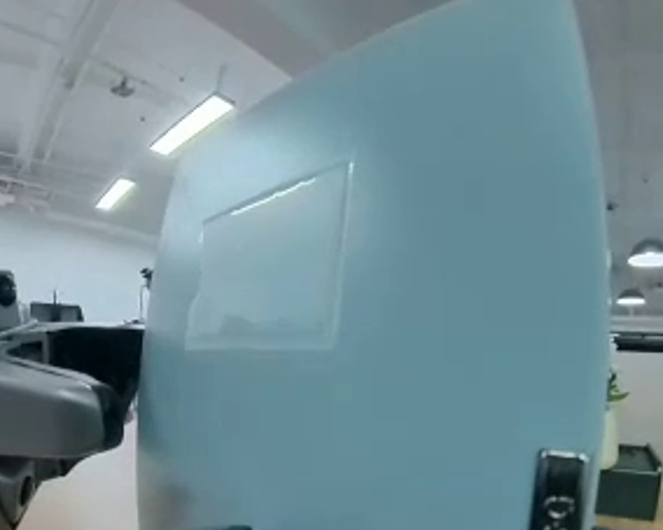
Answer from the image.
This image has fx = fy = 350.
the spot at pixel (645, 395) or the spot at pixel (505, 365) farther away ... the spot at pixel (645, 395)
the spot at pixel (349, 227) or the spot at pixel (85, 281) farther away ... the spot at pixel (85, 281)
the spot at pixel (619, 225) or the spot at pixel (533, 302) farther away ... the spot at pixel (619, 225)
est. distance the spot at pixel (619, 225) to the spot at pixel (645, 395) ... 514.8 centimeters
